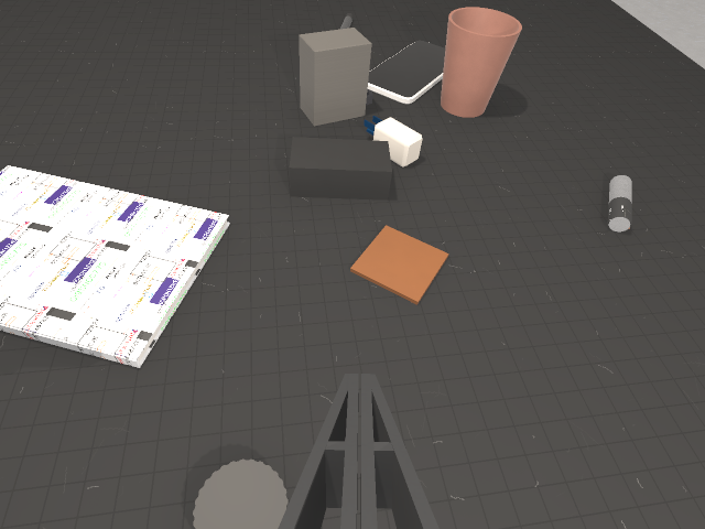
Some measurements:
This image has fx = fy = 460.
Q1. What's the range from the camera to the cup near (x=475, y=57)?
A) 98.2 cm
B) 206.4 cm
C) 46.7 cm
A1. C) 46.7 cm

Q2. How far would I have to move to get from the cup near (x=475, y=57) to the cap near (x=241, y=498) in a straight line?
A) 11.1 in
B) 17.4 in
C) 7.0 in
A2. B) 17.4 in

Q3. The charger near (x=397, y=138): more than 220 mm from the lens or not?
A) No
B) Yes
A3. B) Yes

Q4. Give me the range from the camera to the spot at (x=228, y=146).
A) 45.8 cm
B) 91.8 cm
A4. A) 45.8 cm

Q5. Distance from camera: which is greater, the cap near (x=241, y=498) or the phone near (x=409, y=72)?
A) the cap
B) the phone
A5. B) the phone

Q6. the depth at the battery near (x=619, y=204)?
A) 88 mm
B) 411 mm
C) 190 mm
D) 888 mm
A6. B) 411 mm

